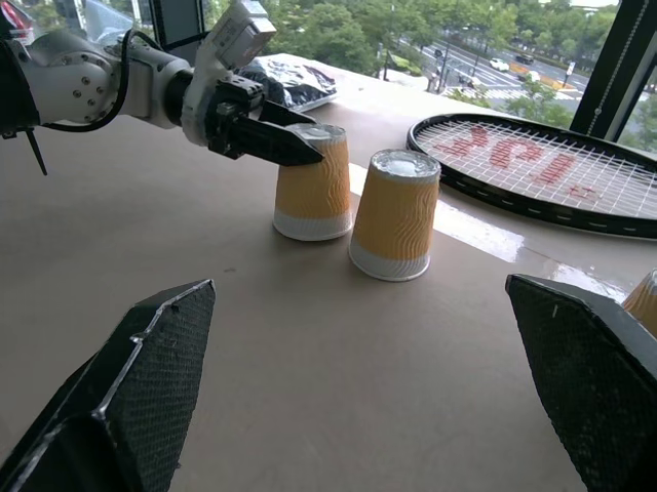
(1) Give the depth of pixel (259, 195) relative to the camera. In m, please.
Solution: 0.414 metres, roughly.
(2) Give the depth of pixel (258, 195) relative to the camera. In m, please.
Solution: 0.414 metres, roughly.
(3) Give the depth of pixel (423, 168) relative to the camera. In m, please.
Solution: 0.304 metres, roughly.
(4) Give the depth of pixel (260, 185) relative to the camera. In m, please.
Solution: 0.431 metres, roughly.
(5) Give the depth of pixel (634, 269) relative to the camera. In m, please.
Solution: 0.343 metres, roughly.
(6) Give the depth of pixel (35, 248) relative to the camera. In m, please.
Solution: 0.327 metres, roughly.
